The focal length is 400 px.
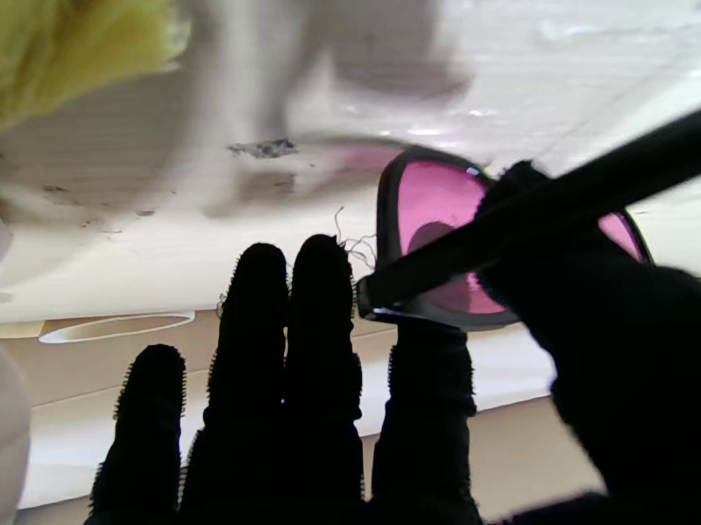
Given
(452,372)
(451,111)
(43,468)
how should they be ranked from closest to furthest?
(451,111) < (452,372) < (43,468)

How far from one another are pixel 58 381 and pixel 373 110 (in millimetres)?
362

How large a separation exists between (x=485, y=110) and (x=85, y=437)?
354 millimetres

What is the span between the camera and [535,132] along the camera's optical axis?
3.77 inches

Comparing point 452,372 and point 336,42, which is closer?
point 336,42

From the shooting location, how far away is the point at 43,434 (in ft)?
0.972

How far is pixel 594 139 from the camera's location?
0.102m

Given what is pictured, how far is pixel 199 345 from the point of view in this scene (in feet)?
1.032

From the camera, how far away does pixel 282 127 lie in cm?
8.2

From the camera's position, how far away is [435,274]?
77mm

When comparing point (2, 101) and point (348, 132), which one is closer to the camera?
point (2, 101)

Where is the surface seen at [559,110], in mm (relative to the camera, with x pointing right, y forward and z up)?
(45, 88, 33)

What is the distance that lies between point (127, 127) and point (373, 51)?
0.049 m

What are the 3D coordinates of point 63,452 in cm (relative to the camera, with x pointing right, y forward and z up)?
(-21.9, 29.0, -14.5)

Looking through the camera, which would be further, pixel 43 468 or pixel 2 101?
pixel 43 468

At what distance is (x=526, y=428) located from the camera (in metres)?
0.311

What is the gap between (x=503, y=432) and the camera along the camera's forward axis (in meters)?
0.310

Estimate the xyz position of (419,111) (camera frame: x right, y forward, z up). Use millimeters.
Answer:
(14, 83, 31)

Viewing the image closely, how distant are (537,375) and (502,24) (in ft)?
1.019

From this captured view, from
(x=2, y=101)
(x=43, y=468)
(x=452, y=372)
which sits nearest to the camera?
(x=2, y=101)

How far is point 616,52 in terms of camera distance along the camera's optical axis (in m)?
0.072

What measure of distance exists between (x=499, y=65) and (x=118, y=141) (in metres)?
0.075
